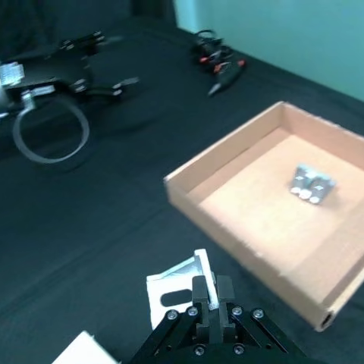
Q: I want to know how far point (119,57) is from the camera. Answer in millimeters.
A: 627 mm
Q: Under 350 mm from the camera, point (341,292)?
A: yes
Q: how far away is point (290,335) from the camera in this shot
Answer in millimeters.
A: 242 mm
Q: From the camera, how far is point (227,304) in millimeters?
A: 140 mm
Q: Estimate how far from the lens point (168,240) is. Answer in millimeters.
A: 315 mm
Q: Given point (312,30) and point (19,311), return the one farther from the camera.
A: point (312,30)
